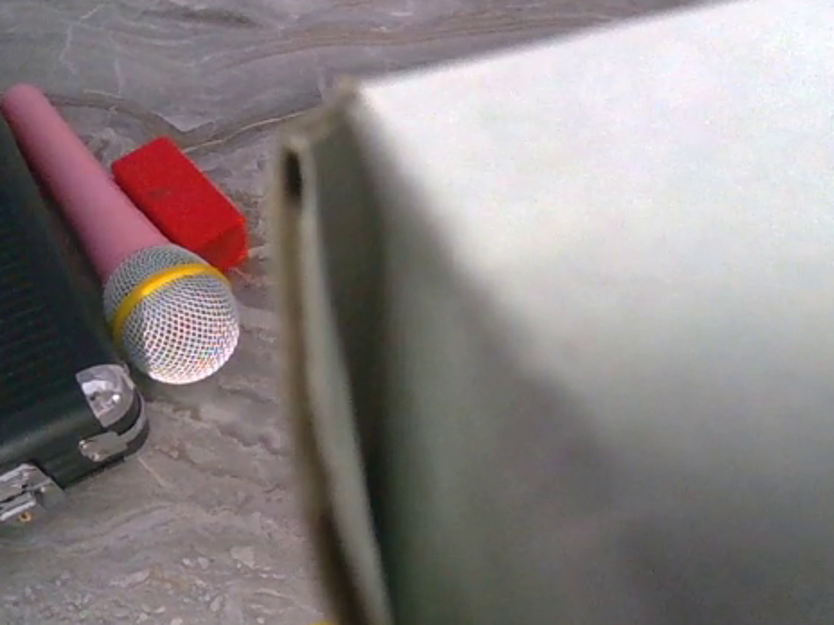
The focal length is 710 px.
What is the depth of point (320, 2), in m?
0.408
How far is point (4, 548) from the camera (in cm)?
27.1
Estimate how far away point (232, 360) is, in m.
0.313
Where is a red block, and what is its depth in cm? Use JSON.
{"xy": [180, 203], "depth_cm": 30.6}
